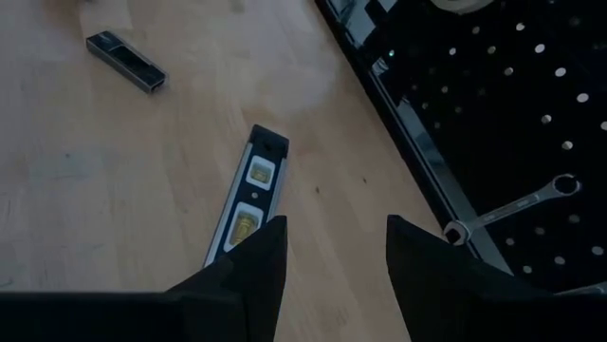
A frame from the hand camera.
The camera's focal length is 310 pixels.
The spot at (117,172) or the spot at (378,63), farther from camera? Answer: The spot at (378,63).
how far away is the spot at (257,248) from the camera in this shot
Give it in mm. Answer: 78mm.
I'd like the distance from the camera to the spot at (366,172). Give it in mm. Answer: 372mm.
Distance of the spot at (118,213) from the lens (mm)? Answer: 218mm.
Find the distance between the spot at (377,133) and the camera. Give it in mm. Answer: 427mm.
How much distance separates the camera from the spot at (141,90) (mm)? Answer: 278mm.
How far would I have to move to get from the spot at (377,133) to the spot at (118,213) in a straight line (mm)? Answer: 324mm.
